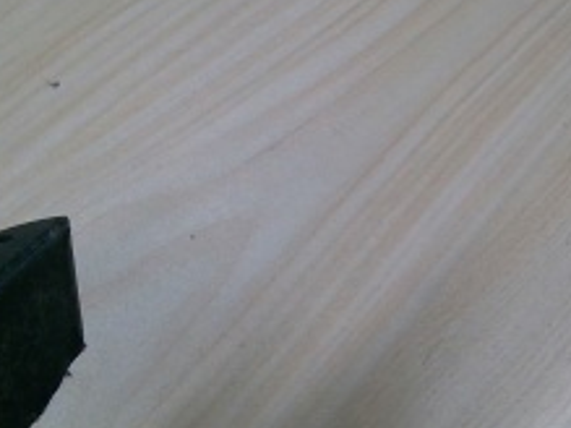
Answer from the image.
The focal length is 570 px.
What's the camera's distance to the surface at [147, 30]? A rough figure will do. Tell me briefly.
=> Maybe 7 inches.
Can you tell me which is farther away, the surface at [113, 413] or the surface at [337, 251]? Answer in a sentence.
=> The surface at [337, 251] is more distant.
What's the camera's distance to the surface at [248, 71]? A rough figure will do. Tell me briefly.
=> Maybe 7 inches.
How far away does the surface at [465, 408] sit from the point where this was shot? A rough figure will do. Answer in a sentence.
=> I'd say 5 inches.
Let me check the distance from the surface at [337, 251] to the surface at [147, 30]. A rough figure will do. Tell me briefly.
=> Estimated: 4 inches.
I'm wondering how far the surface at [465, 408] is from the surface at [248, 71]. A rough figure will do. Answer in a sentence.
=> That's roughly 5 inches.
what's the real distance the surface at [113, 413] to the surface at [89, 306]
A rough figure will do. Tell me briefly.
=> Close to 1 inch.
Given 7.3 inches, is the surface at [374, 351] nearer the camera than that? (Y/N)
=> Y
